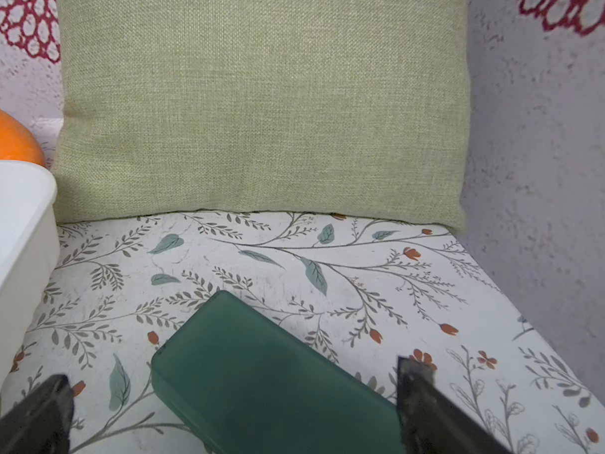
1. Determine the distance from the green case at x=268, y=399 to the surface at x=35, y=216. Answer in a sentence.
In the real scene, the green case at x=268, y=399 and the surface at x=35, y=216 are separated by 17.4cm, point to point.
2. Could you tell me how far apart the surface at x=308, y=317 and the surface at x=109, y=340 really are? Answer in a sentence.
The direct distance between the surface at x=308, y=317 and the surface at x=109, y=340 works out to 14.1cm.
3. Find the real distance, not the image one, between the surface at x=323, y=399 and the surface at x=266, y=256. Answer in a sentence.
Between the surface at x=323, y=399 and the surface at x=266, y=256, the distance is 12.4cm.
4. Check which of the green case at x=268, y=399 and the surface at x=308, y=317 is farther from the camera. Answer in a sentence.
Comparing the green case at x=268, y=399 with the surface at x=308, y=317, the object at greater depth is the surface at x=308, y=317.
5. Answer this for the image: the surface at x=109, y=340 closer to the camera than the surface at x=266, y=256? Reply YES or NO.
YES
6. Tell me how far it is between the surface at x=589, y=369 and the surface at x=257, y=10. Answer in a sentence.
The estimated distance from the surface at x=257, y=10 to the surface at x=589, y=369 is 37.0cm.
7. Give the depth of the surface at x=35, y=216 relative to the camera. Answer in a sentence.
The surface at x=35, y=216 lies at roughly 18.1cm from the camera.
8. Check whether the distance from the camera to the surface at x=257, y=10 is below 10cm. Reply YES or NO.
NO
